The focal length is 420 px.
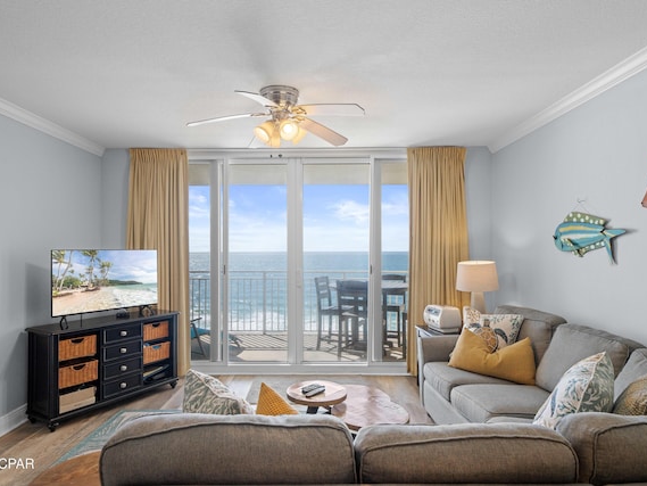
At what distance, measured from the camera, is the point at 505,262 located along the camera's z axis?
4437 millimetres

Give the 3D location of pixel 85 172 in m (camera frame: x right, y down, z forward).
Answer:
(-2.51, -0.74, 4.43)

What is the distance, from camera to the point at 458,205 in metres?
4.73

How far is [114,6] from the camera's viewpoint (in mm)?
1920

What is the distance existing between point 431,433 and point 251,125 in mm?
3256

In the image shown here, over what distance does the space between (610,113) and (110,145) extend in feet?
14.9

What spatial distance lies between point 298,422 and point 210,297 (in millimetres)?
3845

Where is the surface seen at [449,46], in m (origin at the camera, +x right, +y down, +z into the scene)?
(0.69, -1.08, 2.35)

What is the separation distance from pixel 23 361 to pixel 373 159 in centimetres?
385

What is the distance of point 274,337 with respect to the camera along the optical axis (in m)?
5.09

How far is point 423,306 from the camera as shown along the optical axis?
468 cm

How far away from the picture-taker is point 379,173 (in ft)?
16.0

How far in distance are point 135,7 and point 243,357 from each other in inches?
152

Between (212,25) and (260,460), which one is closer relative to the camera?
(260,460)

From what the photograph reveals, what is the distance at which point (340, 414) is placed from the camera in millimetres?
2643

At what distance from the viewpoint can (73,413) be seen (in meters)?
3.38

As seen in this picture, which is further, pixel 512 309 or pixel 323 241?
pixel 323 241

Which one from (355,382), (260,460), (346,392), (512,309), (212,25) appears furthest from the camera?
(355,382)

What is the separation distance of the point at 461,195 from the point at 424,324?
1481 mm

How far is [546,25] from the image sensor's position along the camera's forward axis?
2.15 meters

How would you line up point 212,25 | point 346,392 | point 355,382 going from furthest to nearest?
point 355,382 → point 346,392 → point 212,25

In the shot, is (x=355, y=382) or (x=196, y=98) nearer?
(x=196, y=98)

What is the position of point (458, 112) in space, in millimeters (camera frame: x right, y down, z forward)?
(1116, -1080, 3522)
